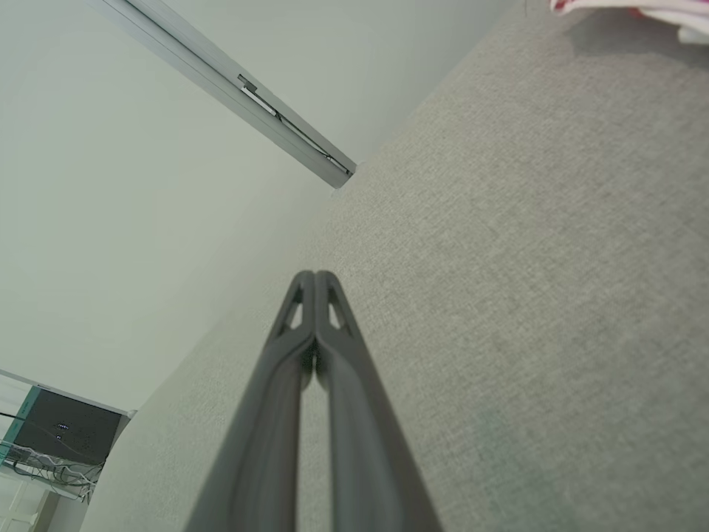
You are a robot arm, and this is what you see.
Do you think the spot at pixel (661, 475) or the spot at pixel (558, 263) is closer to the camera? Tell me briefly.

Should be the spot at pixel (661, 475).

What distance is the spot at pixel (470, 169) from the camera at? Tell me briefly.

About 238 millimetres.

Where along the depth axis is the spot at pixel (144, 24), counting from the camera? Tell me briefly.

About 503 millimetres.

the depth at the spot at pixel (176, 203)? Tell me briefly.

Roughly 677 millimetres.

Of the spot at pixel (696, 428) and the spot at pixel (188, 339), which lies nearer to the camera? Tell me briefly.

The spot at pixel (696, 428) is closer to the camera.

